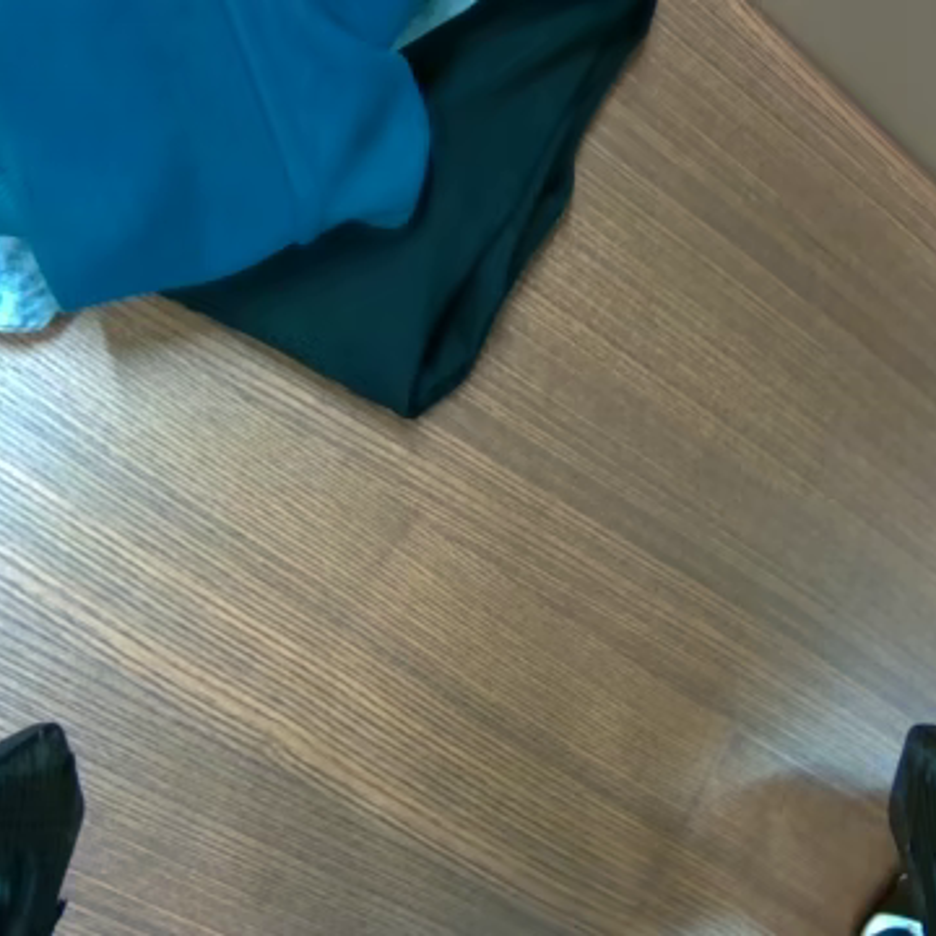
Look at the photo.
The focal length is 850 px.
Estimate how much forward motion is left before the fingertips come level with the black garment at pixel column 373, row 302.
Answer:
That'd be 202 millimeters.
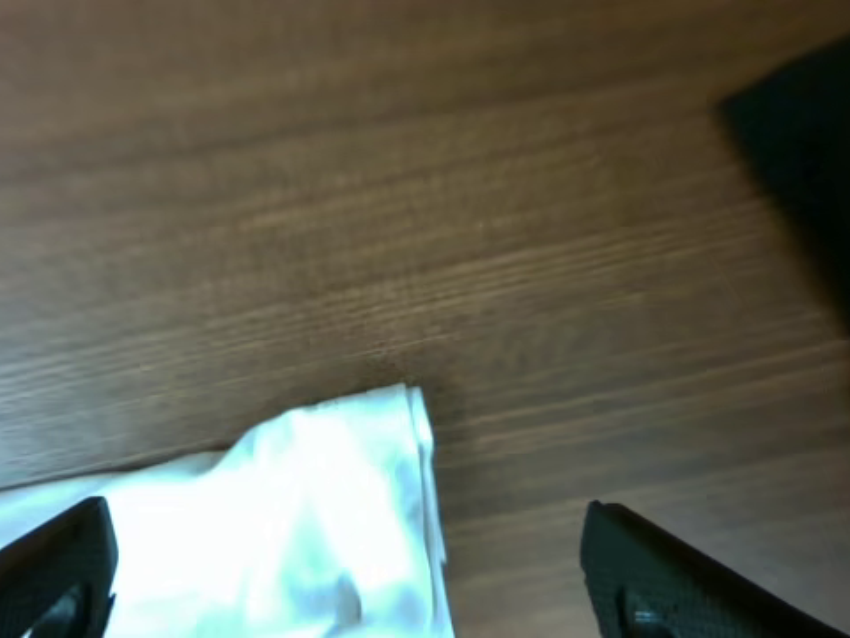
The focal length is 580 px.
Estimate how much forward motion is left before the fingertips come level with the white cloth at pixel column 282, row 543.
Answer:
That'd be 48 millimeters.
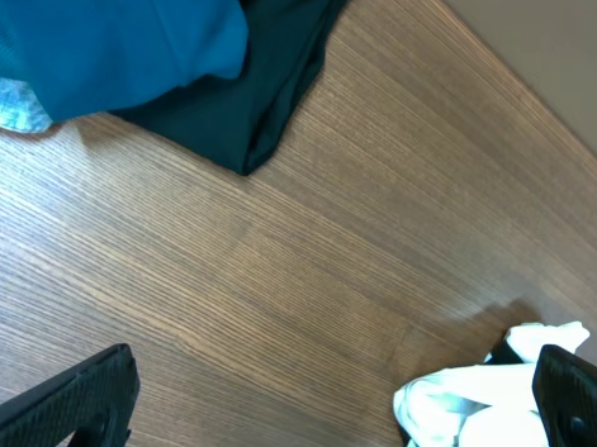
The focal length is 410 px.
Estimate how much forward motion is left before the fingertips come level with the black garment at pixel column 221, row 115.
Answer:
That'd be 196 millimeters.
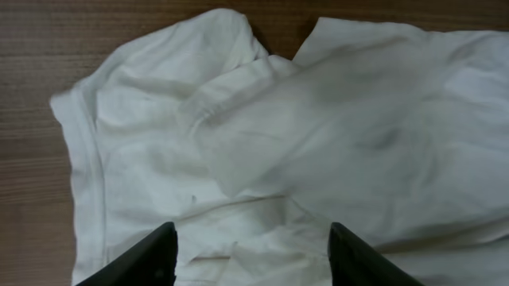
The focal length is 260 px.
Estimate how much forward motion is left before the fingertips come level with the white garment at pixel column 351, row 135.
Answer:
That'd be 126 millimeters.
